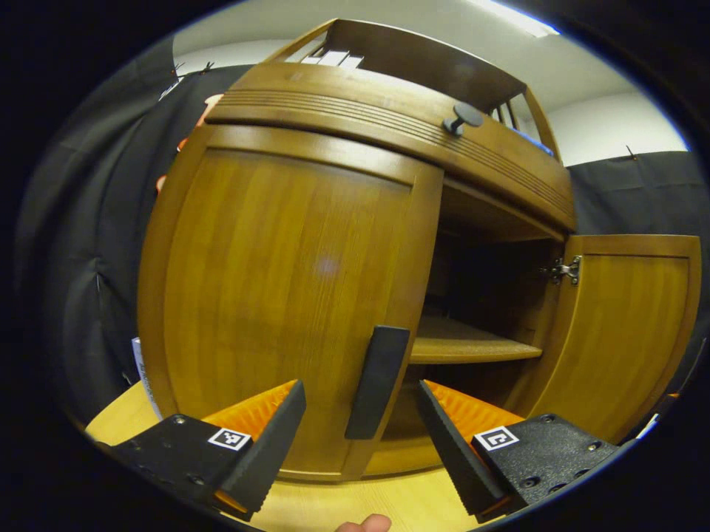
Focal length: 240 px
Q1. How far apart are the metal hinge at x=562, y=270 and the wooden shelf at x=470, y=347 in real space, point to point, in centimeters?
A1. 20.3 cm

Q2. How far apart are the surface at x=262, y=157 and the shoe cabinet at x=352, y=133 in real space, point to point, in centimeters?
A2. 8.9 cm

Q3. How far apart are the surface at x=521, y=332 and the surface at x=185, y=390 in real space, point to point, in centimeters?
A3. 50.4 cm

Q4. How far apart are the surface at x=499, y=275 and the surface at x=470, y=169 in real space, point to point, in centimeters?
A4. 30.4 cm

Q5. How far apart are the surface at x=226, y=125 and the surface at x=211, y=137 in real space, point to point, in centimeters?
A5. 2.1 cm

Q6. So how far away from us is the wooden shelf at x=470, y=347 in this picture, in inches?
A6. 10.9 in

